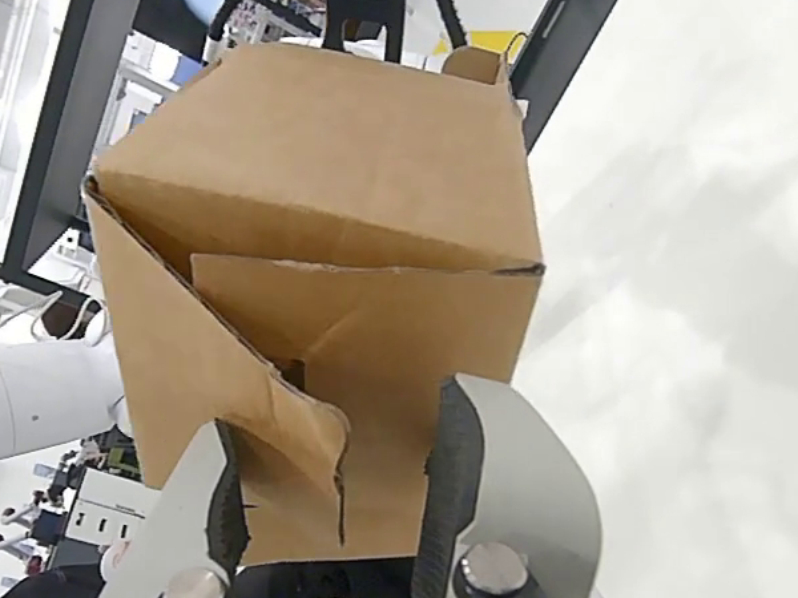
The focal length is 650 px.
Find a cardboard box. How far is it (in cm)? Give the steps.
Pixel: (317, 237)
Opposite edges: (113, 333), (541, 266)
Size in the image = √((541 - 113)² + (333 - 266)²) = 433 px
Real size ≈ 8.4 cm
Depth = focal length × real size / size in the image = 650 × 8.4 / 433 = 12.6 cm
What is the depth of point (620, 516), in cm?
37.4
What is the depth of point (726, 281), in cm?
35.4
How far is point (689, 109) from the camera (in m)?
0.418
